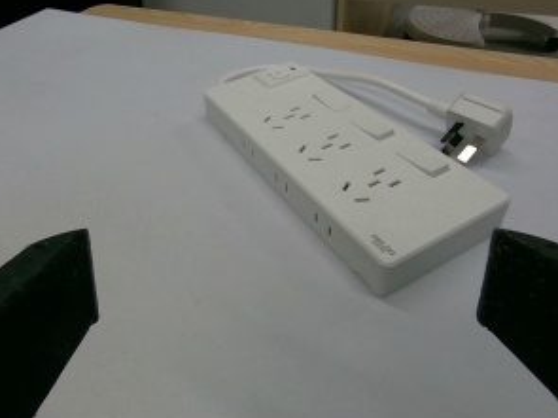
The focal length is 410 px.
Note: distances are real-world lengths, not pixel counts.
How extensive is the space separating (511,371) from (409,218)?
8.0 centimetres

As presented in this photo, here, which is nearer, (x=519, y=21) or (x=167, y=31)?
(x=167, y=31)

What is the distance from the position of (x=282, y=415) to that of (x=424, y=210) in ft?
0.399

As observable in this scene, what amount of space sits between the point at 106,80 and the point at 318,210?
0.300 meters

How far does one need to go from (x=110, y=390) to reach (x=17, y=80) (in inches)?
15.45

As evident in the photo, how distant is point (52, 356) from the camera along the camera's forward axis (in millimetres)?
73

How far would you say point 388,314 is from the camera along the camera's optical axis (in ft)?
0.660

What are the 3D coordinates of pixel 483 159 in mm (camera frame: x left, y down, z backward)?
(-135, -33, -284)

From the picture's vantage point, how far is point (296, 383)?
0.178 m

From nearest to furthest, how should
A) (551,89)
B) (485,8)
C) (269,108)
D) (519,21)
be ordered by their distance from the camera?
(269,108), (551,89), (485,8), (519,21)

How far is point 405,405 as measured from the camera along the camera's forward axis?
170mm

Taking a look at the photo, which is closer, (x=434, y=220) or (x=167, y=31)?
(x=434, y=220)

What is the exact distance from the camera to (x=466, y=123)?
0.900 ft

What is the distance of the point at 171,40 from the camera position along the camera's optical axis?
0.474 m

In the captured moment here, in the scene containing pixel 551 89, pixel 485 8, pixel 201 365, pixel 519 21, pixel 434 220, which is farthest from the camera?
pixel 519 21

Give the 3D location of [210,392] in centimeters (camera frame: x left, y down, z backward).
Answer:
(3.0, 8.0, -17.6)

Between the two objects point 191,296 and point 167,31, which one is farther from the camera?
point 167,31

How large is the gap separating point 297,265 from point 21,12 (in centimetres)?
126.7

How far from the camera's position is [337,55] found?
1.358ft

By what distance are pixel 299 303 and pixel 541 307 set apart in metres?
0.135

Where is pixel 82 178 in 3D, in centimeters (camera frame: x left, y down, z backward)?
(14.4, -2.2, -29.1)

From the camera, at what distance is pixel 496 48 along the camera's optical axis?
5.892ft

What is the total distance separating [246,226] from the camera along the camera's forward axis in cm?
24.9
